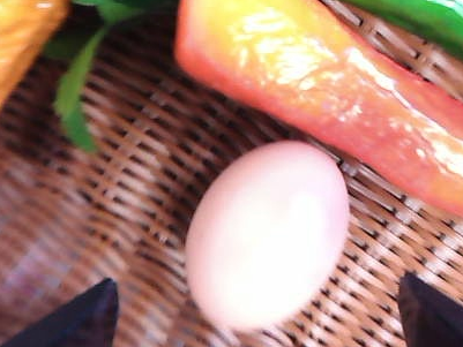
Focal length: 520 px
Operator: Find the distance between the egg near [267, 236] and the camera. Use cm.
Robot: 14.4cm.
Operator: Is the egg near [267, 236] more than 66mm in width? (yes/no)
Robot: No.
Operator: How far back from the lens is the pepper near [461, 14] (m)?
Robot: 0.137m.
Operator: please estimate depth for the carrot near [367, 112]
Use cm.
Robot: 14.1cm.
